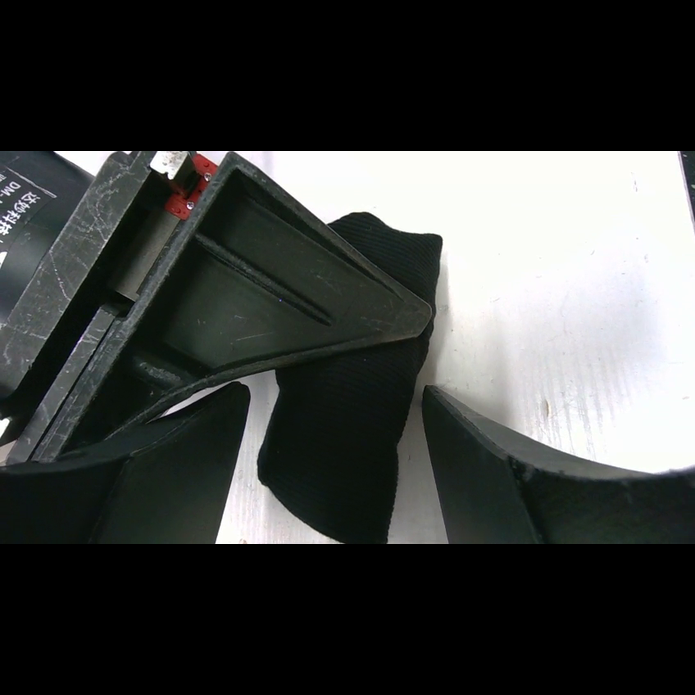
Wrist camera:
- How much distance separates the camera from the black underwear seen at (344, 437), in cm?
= 11.7
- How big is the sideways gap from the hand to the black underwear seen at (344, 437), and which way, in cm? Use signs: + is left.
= -0.5
